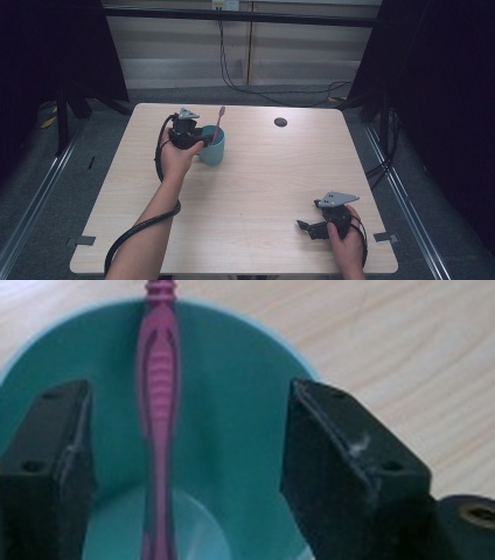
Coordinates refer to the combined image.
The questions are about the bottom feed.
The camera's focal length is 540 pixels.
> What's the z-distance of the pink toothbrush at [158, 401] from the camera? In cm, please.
15.0 cm
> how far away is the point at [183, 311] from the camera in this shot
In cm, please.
15.2 cm
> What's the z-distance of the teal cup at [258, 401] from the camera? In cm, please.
16.7 cm
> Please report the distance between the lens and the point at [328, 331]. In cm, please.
30.6 cm
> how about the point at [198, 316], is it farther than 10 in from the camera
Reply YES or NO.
NO
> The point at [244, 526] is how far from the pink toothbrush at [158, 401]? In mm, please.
75 mm
